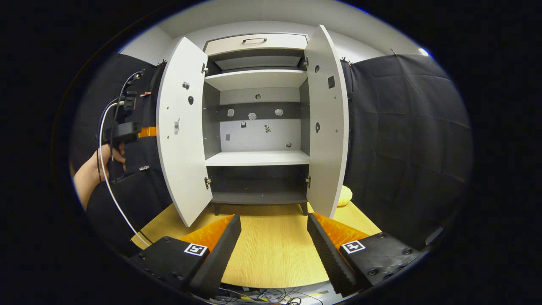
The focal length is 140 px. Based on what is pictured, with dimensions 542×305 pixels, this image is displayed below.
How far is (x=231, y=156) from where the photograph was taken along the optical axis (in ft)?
2.215

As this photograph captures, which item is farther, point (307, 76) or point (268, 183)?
point (268, 183)

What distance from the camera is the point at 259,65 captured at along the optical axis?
640 mm

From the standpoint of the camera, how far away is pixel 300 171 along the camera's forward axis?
2.324ft

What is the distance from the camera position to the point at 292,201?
0.555 meters

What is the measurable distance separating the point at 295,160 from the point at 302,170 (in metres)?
0.133

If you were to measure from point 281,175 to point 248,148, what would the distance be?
0.900 feet

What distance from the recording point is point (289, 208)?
63.5 centimetres

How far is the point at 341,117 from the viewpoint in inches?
10.56

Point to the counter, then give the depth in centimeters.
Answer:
(271, 250), 36.0 centimeters

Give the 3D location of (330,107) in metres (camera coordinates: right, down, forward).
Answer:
(0.159, -0.146, 0.317)

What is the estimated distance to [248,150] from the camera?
81.5 cm

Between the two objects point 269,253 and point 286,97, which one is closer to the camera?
point 269,253

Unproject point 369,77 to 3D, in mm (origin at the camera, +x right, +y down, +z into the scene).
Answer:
(768, -700, 671)

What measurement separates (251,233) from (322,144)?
0.454 meters

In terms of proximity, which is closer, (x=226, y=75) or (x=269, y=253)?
(x=269, y=253)

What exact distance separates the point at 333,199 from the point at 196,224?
1.834 ft

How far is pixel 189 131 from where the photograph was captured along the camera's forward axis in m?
0.428
